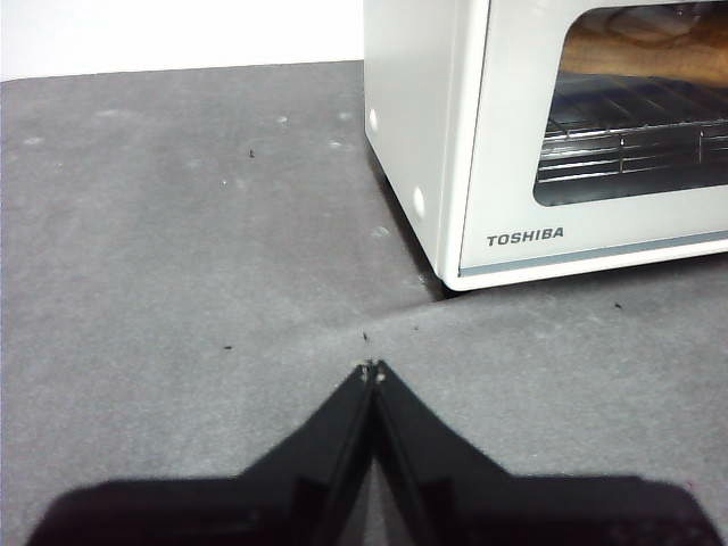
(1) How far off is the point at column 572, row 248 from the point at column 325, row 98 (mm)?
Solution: 383
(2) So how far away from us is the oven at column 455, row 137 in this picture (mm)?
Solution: 221
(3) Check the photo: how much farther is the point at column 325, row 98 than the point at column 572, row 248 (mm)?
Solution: 300
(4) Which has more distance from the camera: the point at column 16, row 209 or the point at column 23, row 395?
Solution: point at column 16, row 209
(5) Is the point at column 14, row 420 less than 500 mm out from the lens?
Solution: yes
